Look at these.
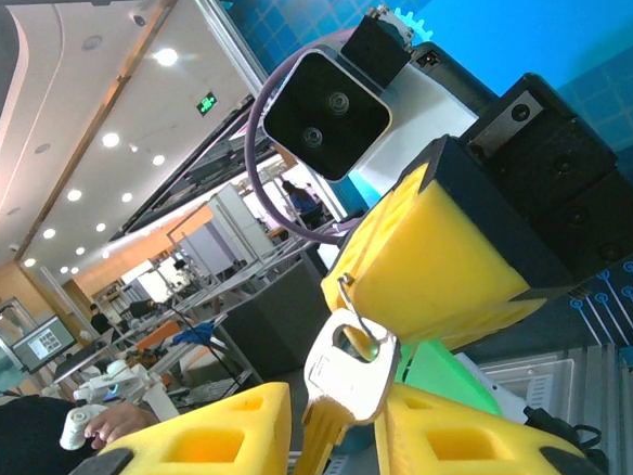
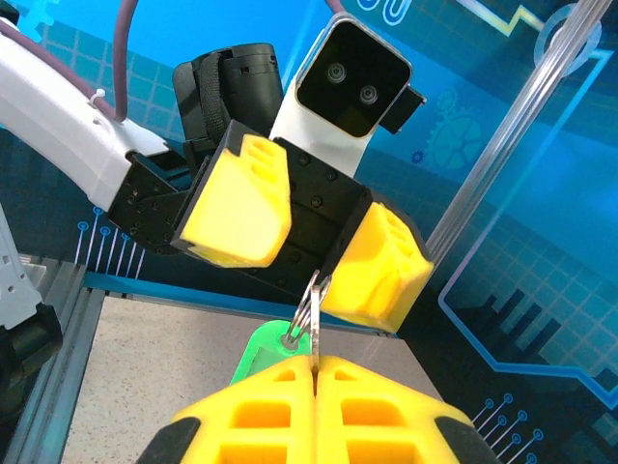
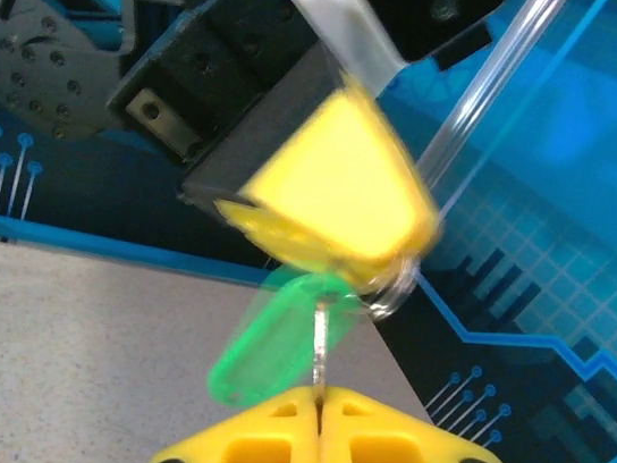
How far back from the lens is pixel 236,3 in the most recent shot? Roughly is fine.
Somewhere near 132 millimeters.

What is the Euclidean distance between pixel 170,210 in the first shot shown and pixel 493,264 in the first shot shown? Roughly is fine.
About 5346 millimeters, straight-line.

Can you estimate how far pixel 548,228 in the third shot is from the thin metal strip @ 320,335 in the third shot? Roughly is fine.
It's about 697 millimeters.

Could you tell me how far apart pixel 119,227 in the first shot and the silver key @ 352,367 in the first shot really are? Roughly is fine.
Looks like 5409 millimeters.

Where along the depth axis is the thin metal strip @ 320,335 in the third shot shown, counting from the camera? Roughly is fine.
Close to 96 millimeters.

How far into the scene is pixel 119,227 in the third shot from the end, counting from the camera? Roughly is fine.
Depth: 4983 millimeters.

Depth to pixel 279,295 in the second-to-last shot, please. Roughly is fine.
Roughly 889 millimeters from the viewpoint.

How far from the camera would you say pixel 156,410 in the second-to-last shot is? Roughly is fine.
That's 529 millimeters.

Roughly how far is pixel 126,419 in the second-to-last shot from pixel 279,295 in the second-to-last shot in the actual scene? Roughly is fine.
Looks like 440 millimeters.

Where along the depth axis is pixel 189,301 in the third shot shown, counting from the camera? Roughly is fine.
That's 708 millimeters.

